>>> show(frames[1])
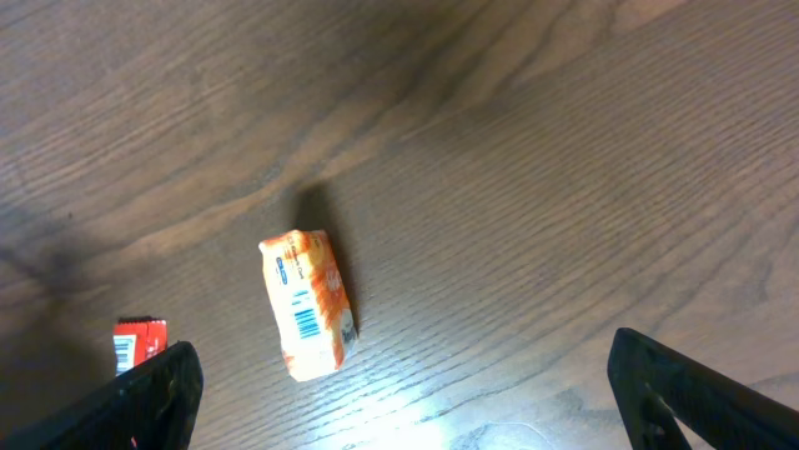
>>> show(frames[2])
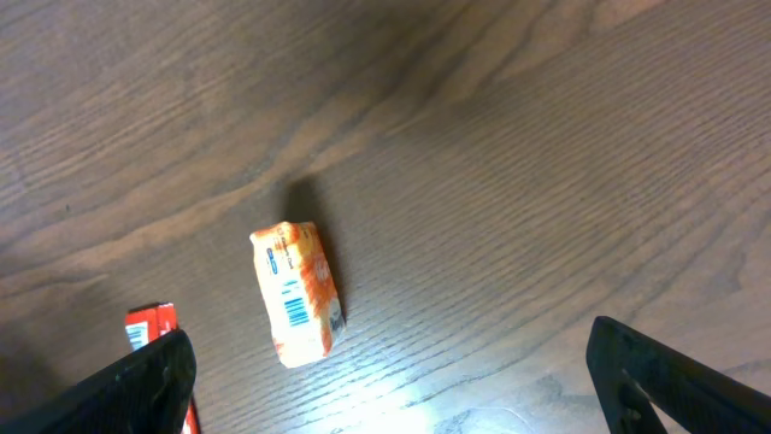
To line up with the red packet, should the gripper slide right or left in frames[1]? left
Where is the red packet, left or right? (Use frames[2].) left
